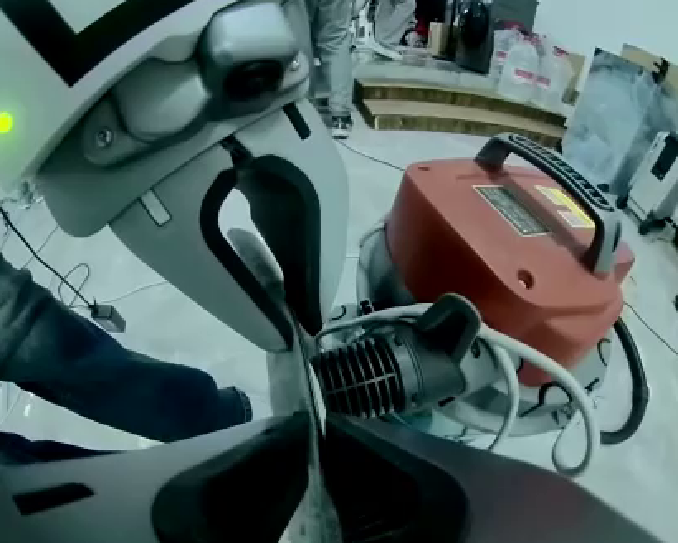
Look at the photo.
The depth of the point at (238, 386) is 50.9cm.
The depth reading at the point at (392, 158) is 117.8cm.
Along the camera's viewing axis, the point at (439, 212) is 15.9cm out.
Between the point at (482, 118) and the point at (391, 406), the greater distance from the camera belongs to the point at (482, 118).
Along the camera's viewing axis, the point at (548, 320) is 12.2cm out.
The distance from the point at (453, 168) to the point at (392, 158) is 109.5cm.
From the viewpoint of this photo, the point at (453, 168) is 20.3cm away.
